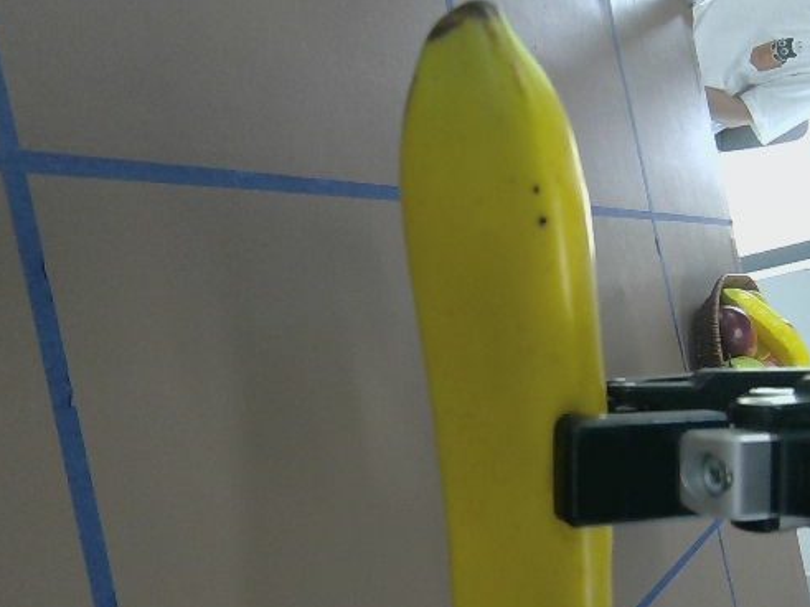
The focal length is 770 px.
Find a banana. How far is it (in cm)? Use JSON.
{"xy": [494, 195], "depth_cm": 14.3}
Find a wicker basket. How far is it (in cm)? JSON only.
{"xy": [706, 319], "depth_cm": 100.2}
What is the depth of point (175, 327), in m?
0.37
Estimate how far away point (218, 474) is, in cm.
37.5
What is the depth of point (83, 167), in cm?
34.3
